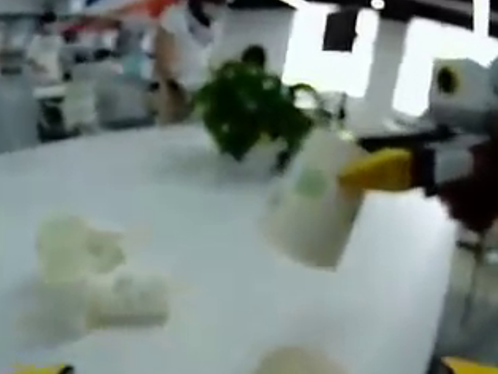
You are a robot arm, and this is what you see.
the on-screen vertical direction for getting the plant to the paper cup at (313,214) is down
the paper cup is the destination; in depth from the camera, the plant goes closer
